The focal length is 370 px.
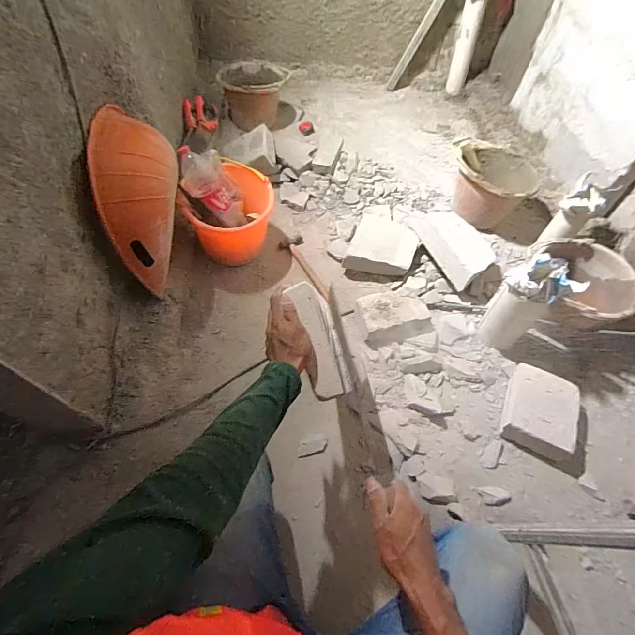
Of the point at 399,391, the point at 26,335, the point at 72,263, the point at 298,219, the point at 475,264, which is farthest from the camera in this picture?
the point at 298,219

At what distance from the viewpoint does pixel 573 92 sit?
4.343 feet

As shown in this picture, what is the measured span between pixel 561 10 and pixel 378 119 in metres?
0.756

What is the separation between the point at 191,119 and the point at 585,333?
5.206ft

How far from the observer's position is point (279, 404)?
0.529 meters

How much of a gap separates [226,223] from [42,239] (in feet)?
1.729

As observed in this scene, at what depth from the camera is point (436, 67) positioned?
1.868m

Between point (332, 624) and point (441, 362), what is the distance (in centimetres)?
65.6

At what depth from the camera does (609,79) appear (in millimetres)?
1190

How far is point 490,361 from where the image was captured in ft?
3.477

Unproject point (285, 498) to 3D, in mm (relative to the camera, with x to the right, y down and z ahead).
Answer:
(-74, 418, 845)

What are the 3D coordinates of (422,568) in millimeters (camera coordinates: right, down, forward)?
(126, 302, 440)

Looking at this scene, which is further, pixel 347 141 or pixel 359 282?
pixel 347 141

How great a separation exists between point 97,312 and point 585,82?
1.702 metres

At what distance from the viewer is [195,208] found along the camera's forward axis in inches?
42.46

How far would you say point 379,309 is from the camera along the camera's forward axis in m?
1.062

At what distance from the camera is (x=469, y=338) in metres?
1.103

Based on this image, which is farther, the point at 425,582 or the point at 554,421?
the point at 554,421

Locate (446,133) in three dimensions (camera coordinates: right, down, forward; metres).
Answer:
(0.607, -0.861, 1.715)

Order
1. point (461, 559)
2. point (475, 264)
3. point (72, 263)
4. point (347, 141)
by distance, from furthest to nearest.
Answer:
point (347, 141) > point (475, 264) > point (72, 263) > point (461, 559)

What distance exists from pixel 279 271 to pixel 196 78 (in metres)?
0.943

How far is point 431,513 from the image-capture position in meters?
0.840

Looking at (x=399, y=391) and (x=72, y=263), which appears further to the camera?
(x=399, y=391)
